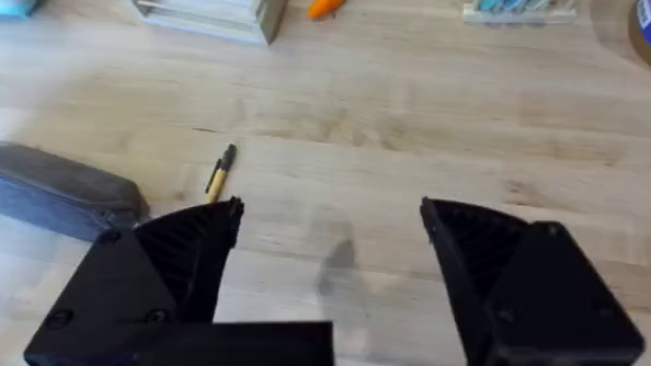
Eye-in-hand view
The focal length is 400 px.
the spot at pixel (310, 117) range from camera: 484 mm
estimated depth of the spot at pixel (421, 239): 431 mm
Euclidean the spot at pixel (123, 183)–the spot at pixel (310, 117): 230 mm
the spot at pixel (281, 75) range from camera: 504 mm
